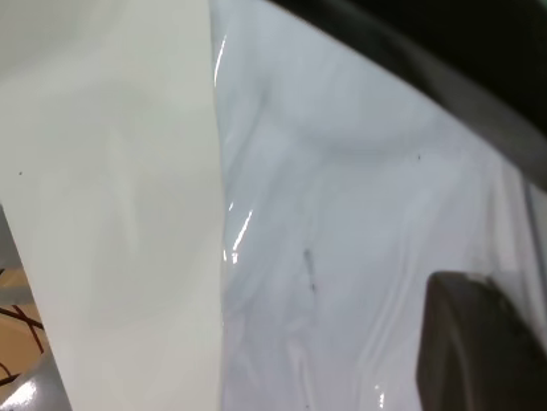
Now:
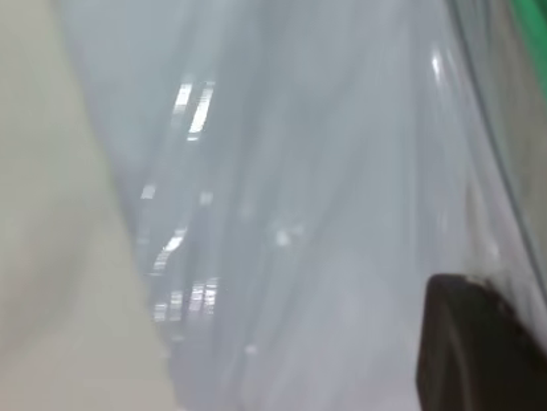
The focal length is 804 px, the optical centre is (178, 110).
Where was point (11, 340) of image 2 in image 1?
[123, 295]
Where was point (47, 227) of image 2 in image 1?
[157, 177]
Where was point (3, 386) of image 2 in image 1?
[116, 343]
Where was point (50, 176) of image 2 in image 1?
[160, 122]
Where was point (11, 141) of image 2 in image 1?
[114, 83]
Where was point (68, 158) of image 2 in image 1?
[178, 102]
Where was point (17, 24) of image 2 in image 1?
out of view
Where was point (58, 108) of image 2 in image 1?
[166, 46]
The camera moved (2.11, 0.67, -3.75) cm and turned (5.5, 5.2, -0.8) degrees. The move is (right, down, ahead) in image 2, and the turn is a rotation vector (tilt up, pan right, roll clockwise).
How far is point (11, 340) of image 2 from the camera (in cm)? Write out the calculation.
Same point in image 1: (123, 295)
Lens distortion: small
Without the rotation = (123, 295) rotated by (-5.5, -5.2, 0.8) degrees = (43, 380)
Parallax in y = 380 - 340 = 40 px
Pixels from centre = 380 - 110 = 270 px
Depth = (focal length × move down - pixels from centre × move ahead) / parallax = (804 × 0.67 - 270 × (-3.75)) / 40 = (538.68 - (-1012.5)) / 40 = 1551.18 / 40 = 38.8 cm
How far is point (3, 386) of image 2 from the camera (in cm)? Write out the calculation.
Same point in image 1: (116, 343)
Lens distortion: small
Without the rotation = (116, 343) rotated by (-5.5, -5.2, 0.8) degrees = (34, 431)
Parallax in y = 431 - 386 = 45 px
Pixels from centre = 431 - 110 = 321 px
Depth = (focal length × move down - pixels from centre × move ahead) / parallax = (804 × 0.67 - 321 × (-3.75)) / 45 = (538.68 - (-1203.75)) / 45 = 1742.43 / 45 = 38.7 cm
